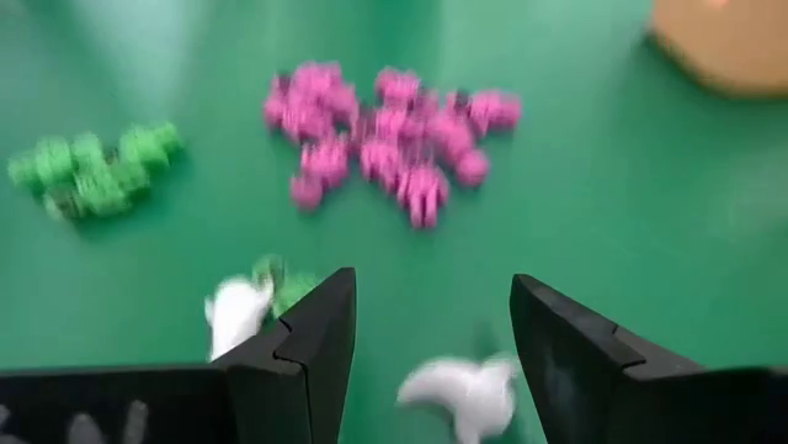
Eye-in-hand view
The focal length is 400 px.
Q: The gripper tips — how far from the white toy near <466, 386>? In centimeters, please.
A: roughly 3.0 cm
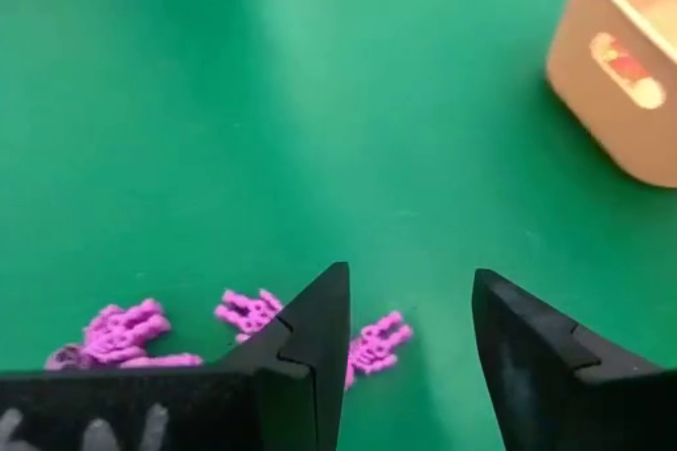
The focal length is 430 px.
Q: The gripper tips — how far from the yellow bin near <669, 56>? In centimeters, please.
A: roughly 11.1 cm
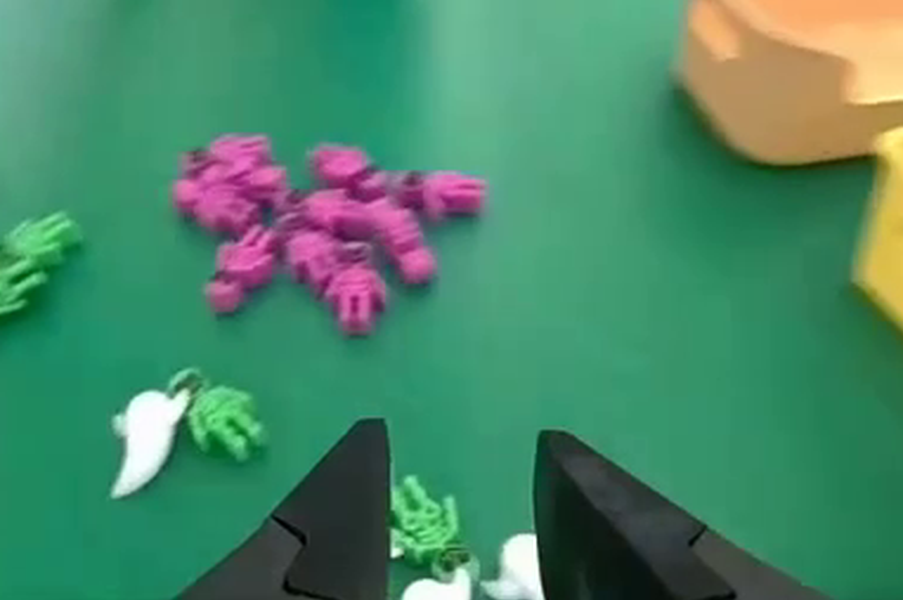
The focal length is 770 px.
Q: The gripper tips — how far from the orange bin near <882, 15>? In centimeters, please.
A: roughly 36.9 cm
